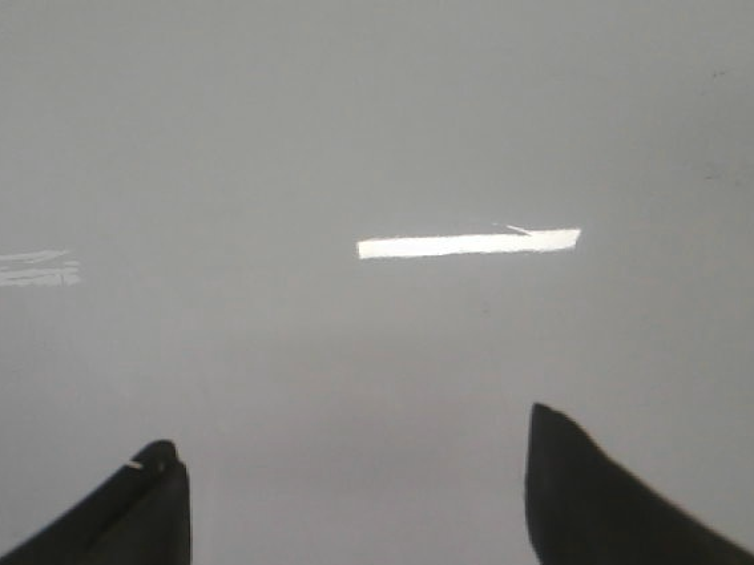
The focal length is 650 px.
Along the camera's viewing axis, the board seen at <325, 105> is 0.394 metres out.
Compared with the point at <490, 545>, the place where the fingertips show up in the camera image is higher.
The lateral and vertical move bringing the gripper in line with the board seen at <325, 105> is 0.019 metres to the left and 0.044 metres up.
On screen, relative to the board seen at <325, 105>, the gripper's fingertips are lower.
